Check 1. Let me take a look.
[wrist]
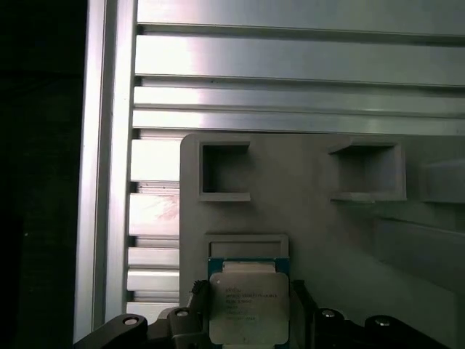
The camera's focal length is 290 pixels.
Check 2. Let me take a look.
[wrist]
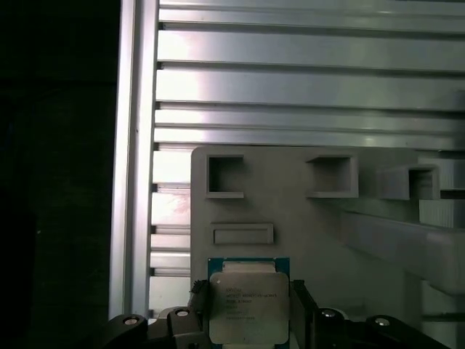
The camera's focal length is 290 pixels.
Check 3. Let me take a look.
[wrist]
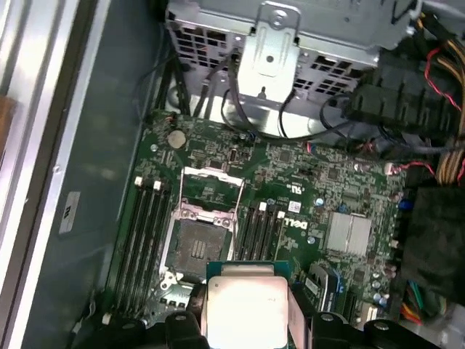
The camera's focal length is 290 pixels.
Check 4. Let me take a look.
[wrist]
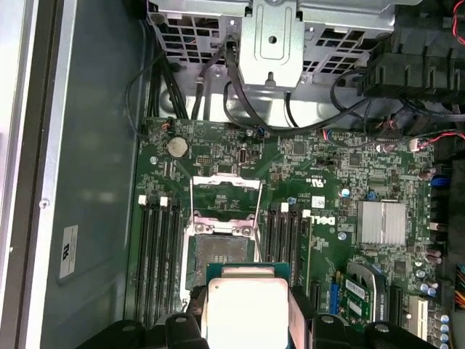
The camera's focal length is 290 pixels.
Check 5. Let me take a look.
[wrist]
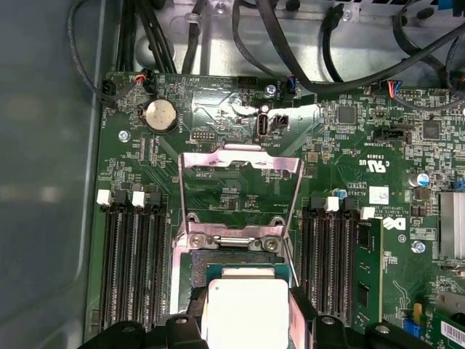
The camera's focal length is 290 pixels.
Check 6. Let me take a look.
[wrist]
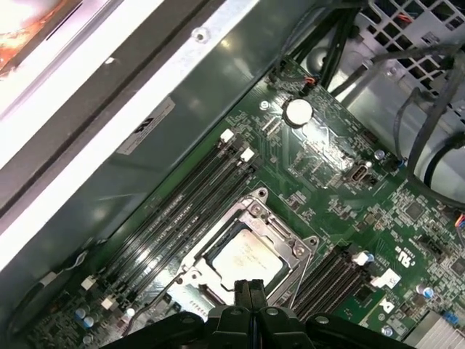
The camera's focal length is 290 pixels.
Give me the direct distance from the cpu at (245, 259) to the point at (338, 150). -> Approx. 11.4 cm.
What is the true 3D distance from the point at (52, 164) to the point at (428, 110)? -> Approx. 28.3 cm.
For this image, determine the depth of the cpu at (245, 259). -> Approx. 22.1 cm.
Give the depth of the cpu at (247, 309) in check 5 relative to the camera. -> Approx. 14.8 cm.
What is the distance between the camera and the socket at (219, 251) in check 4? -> Approx. 28.4 cm.
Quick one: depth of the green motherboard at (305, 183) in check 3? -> Approx. 32.7 cm.
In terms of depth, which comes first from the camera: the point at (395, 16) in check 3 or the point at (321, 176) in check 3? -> The point at (395, 16) in check 3.
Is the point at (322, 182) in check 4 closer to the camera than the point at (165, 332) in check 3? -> Nope.
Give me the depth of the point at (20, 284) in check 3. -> Approx. 16.7 cm.
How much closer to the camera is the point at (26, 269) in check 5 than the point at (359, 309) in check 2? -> 14.0 cm.
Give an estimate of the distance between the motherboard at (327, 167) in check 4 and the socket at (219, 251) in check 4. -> Approx. 13.8 cm.
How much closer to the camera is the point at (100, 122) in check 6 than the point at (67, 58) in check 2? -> 101.4 cm.
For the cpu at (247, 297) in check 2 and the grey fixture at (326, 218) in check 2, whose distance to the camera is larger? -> The grey fixture.
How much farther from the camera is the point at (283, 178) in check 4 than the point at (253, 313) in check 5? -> 14.6 cm.
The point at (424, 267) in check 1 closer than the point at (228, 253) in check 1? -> Yep.
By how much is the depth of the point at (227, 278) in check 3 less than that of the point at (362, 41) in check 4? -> 8.7 cm.
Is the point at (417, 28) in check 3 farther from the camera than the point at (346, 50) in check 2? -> Nope.
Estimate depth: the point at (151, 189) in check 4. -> Approx. 28.9 cm.
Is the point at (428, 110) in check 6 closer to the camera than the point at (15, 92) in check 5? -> Nope.
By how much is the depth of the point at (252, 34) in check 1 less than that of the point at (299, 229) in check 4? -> 6.6 cm.
